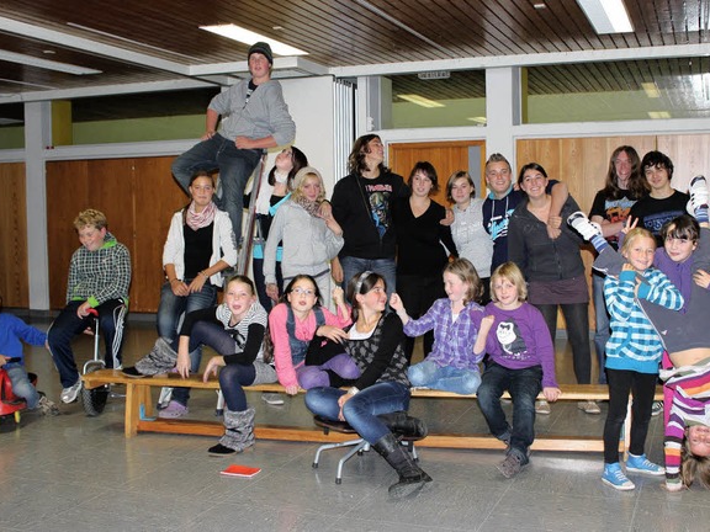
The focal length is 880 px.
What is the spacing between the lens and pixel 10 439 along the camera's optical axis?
5637 mm

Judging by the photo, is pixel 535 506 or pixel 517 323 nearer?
pixel 535 506

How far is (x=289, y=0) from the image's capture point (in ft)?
22.7

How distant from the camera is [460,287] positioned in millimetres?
5062

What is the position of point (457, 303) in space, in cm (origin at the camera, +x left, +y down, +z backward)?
(-60, 22, -510)

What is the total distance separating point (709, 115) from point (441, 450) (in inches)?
232

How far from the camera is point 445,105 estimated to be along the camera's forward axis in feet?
33.8

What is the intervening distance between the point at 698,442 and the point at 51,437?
12.7 ft

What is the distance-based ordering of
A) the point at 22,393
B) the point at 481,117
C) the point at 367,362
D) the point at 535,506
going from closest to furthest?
the point at 535,506
the point at 367,362
the point at 22,393
the point at 481,117

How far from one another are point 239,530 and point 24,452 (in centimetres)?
203

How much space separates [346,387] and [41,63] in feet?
20.2

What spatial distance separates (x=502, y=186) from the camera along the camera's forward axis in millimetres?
5984

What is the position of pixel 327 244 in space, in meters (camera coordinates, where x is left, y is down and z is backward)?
(0.20, -0.15, -6.25)

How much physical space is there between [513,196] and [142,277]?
22.8ft

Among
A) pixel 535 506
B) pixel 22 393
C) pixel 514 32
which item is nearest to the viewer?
pixel 535 506

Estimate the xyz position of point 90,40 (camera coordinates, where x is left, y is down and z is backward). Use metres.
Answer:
(2.47, -2.12, -8.25)

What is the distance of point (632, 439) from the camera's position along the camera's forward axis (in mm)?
4621

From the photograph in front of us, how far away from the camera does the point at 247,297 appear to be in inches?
213

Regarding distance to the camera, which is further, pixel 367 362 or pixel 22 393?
pixel 22 393

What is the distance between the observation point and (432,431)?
5.57 meters

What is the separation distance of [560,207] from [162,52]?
16.0 feet

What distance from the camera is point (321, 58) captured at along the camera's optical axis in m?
9.41
